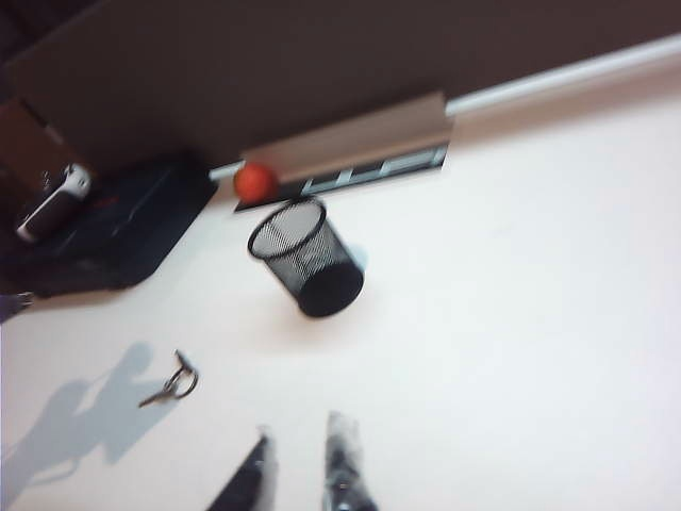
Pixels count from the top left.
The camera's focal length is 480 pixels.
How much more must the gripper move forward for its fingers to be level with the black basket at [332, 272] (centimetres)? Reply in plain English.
The gripper's remaining advance to be level with the black basket at [332, 272] is 35.5 centimetres.
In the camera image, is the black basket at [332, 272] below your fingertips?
No.
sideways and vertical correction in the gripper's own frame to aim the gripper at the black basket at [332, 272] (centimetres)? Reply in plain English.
To line the gripper up with the black basket at [332, 272] in its own frame, it should move 1.3 centimetres left and 19.6 centimetres down.
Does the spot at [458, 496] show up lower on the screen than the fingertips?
Yes.
